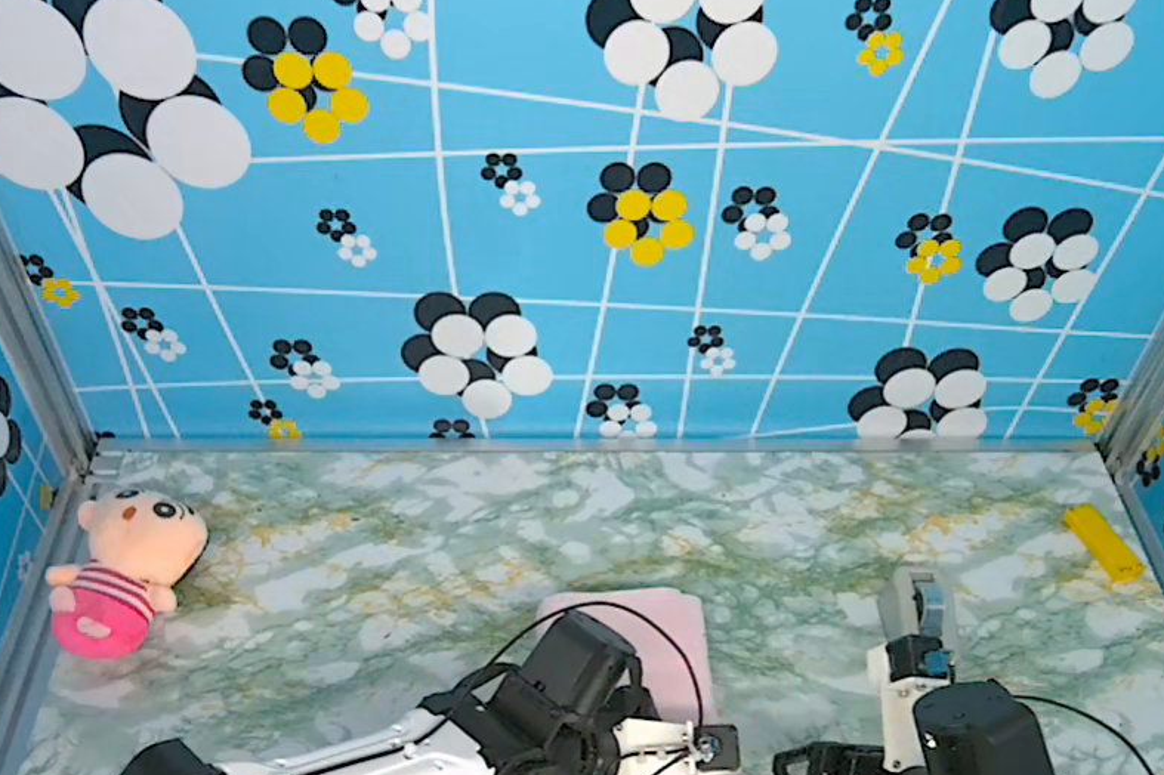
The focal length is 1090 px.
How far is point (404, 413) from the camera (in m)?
1.245
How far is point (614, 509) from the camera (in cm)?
117.3
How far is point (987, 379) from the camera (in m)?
1.211
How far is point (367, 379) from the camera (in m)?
1.211
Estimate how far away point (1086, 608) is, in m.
1.084
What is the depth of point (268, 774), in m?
0.533
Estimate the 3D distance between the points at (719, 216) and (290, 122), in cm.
41.2
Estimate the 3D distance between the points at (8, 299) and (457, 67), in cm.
50.6
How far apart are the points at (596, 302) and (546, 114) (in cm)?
21.2
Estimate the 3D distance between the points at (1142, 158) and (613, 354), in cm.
52.8
